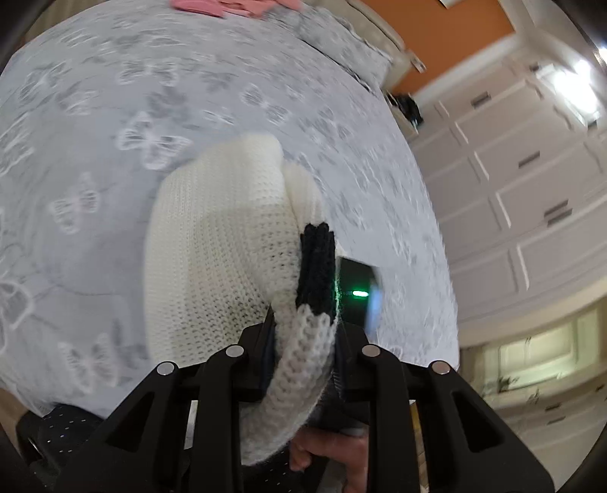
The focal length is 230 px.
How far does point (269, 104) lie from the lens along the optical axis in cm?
46.3

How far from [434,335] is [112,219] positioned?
756mm

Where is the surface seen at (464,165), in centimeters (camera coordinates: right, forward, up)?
(123.3, 136.6, 61.7)

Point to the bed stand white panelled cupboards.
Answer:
[511,170]

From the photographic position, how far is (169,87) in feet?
1.00

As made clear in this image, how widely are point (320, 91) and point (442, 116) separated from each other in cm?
168.8

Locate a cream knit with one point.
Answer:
(213, 242)

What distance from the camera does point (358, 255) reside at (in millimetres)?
451

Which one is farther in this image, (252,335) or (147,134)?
(147,134)

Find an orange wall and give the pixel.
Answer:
(455, 34)

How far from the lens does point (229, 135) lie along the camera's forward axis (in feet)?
1.17

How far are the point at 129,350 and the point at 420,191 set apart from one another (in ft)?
3.56

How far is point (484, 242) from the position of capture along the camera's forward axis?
1117 mm

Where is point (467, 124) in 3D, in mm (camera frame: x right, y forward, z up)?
(1377, 1367, 1021)

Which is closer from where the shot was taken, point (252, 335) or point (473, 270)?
point (252, 335)

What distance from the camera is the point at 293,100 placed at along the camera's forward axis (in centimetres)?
53.9

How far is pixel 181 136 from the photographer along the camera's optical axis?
0.973 ft

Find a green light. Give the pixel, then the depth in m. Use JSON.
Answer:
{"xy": [359, 293], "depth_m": 0.154}

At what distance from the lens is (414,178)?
0.94 m

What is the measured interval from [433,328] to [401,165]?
2.206ft

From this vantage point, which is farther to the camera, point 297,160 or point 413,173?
point 413,173
